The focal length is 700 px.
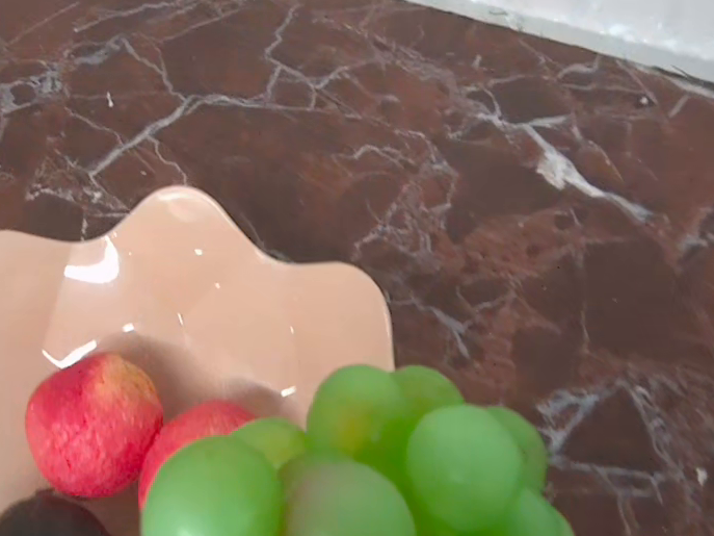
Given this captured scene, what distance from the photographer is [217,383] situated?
333 mm

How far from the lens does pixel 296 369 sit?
32.5 centimetres

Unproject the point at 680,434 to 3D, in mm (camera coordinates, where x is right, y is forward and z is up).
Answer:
(147, 352, -71)

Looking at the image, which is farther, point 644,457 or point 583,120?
point 583,120

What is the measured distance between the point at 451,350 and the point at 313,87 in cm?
18.4

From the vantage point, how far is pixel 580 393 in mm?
359

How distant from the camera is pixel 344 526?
83 millimetres

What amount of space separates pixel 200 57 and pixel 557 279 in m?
0.26

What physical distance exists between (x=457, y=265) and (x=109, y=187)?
0.20 meters

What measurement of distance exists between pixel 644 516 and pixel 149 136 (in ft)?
1.06

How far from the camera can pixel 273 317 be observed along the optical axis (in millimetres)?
325

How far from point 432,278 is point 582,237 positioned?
0.09 metres

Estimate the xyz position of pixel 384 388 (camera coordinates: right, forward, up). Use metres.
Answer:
(0.003, 0.112, -0.017)

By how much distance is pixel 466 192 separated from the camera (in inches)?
16.26

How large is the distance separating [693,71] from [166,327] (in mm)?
366

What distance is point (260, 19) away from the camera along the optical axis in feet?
1.56

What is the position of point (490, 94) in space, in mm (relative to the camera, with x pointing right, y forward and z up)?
(81, 451, 104)

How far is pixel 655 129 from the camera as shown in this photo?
44.2 cm

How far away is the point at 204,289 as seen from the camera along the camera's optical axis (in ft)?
1.09
